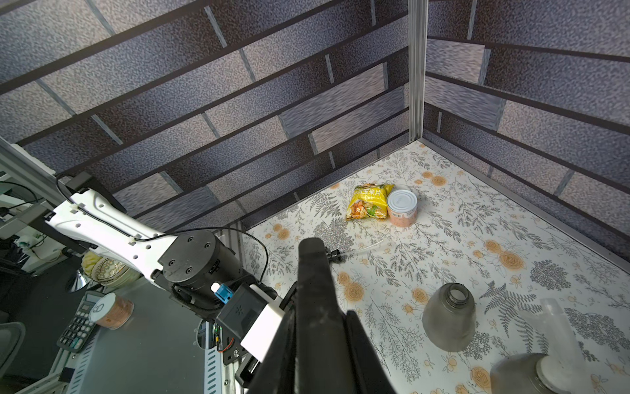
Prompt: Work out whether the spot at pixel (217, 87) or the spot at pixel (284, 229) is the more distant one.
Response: The more distant is the spot at pixel (284, 229).

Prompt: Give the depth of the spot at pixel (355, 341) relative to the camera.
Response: Looks like 0.075 meters.

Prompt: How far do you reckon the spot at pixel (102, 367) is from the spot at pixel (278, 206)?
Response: approx 0.615 meters

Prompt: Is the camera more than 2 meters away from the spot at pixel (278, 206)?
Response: No.

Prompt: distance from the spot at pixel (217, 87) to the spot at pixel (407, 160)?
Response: Best guess: 0.606 meters.

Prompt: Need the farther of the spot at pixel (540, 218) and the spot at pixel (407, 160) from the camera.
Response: It's the spot at pixel (407, 160).

